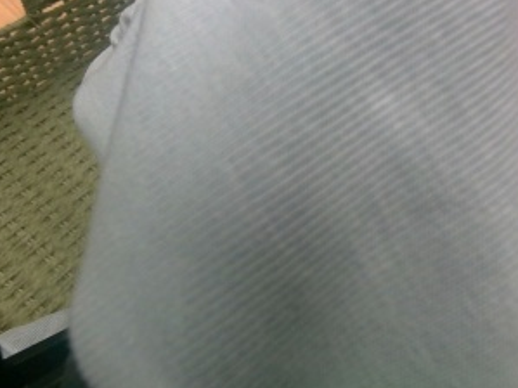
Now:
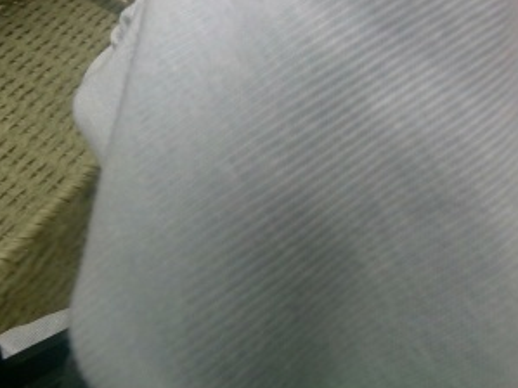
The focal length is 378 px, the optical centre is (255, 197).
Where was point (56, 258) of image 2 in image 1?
hidden
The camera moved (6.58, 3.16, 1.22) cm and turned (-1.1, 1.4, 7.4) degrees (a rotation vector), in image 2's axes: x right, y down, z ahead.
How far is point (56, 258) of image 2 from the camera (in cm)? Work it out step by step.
In image 1: hidden, so can't triangulate
Depth ≈ 17.1 cm
